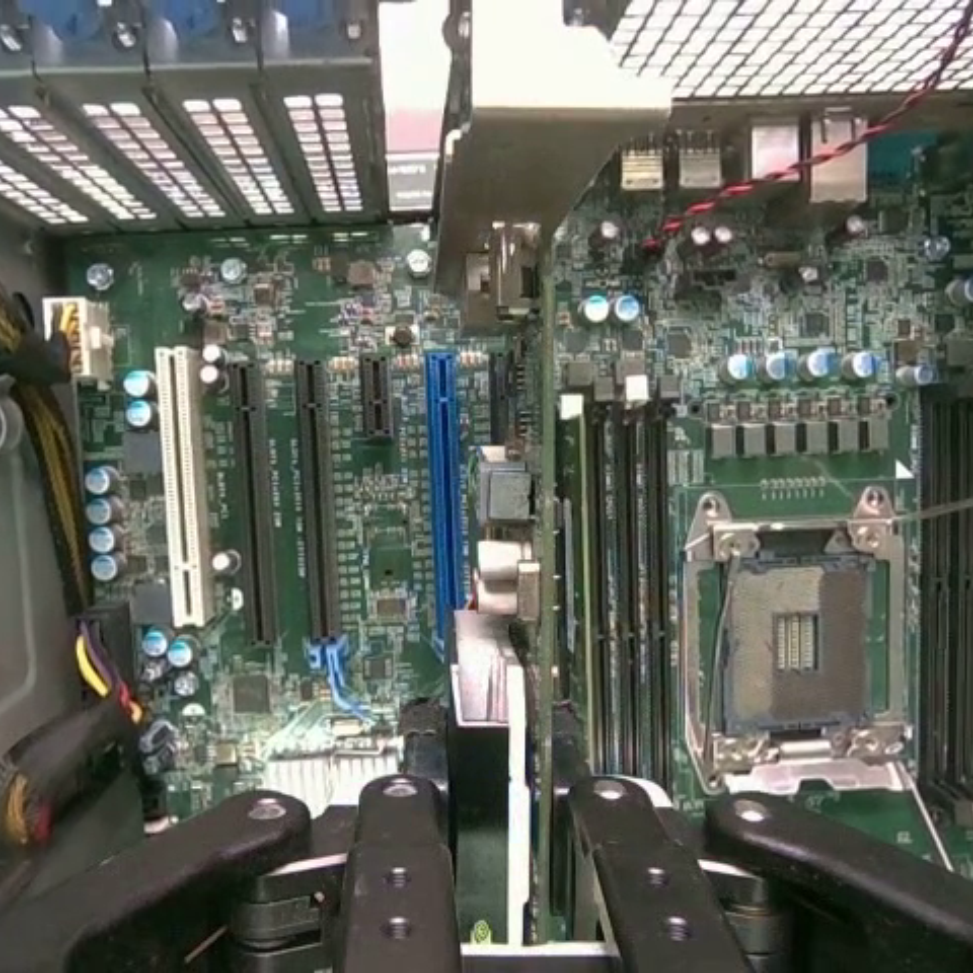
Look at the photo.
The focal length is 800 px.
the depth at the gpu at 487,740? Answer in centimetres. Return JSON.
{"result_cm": 12.1}

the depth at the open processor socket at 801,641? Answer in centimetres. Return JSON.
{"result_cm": 26.8}

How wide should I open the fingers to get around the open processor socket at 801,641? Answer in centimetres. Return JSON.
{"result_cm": 7.7}

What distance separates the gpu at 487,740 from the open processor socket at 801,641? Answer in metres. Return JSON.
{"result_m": 0.187}

